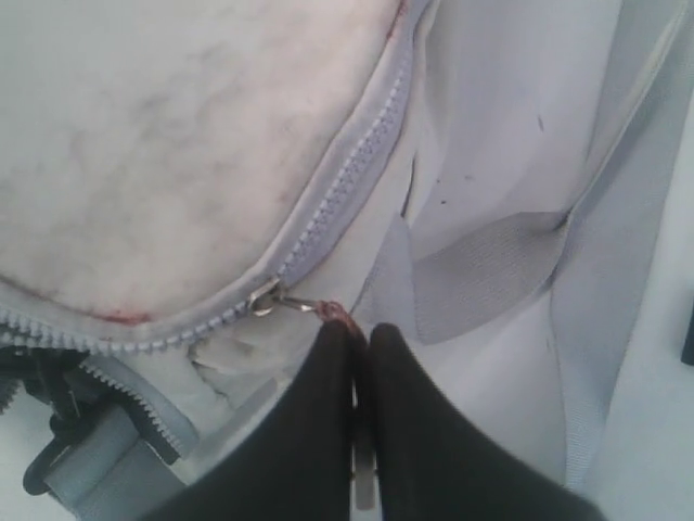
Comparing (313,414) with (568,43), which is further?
(568,43)

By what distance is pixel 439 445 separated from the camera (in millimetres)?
72

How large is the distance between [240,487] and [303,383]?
0.029 meters

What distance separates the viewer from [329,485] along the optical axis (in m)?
0.063

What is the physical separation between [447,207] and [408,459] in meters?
0.196

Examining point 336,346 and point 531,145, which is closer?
point 336,346

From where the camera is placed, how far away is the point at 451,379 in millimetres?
253

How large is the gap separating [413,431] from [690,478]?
0.763 feet

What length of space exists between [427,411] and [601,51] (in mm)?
235

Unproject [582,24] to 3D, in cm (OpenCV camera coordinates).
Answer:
(11.2, -10.1, 25.5)

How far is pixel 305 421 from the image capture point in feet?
0.263

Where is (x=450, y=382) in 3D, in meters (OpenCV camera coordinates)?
(0.049, 0.068, 0.253)

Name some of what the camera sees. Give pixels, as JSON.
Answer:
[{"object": "slider", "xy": [264, 295]}]

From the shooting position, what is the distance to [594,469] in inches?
9.64

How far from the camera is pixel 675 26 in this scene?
24.4 cm

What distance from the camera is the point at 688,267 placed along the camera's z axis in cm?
24.6

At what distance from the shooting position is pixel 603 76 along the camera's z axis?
10.06 inches
